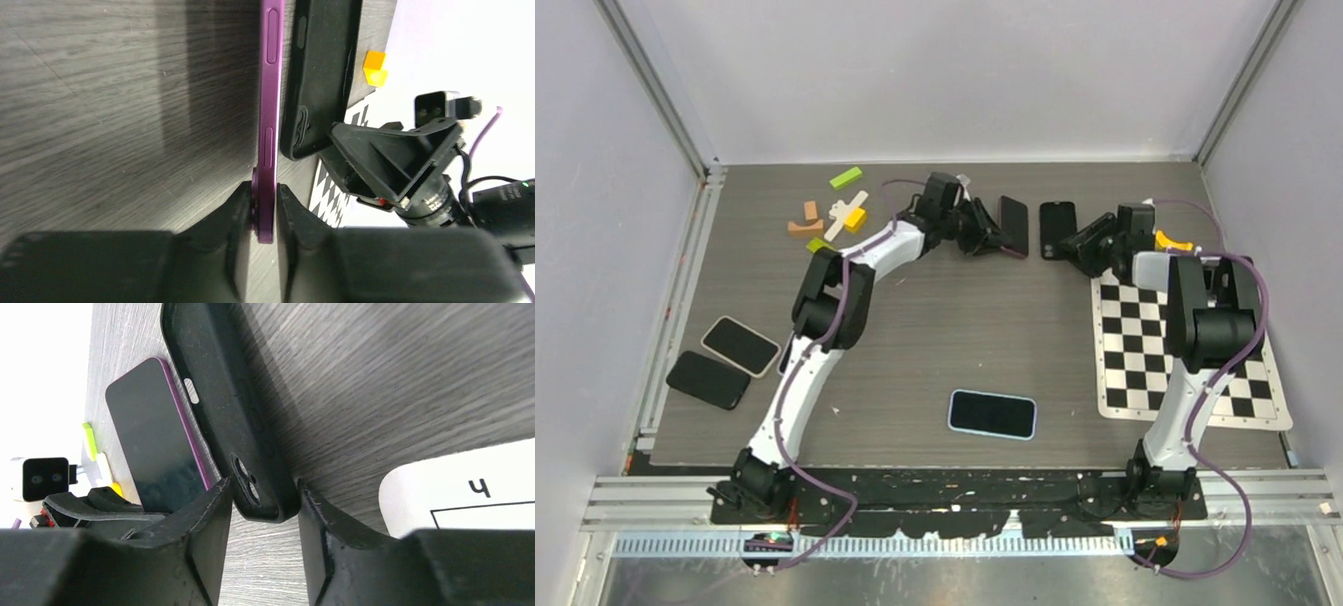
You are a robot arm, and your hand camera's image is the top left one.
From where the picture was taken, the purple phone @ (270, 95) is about 108 mm away.
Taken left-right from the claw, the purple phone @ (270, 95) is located 4 mm to the right.
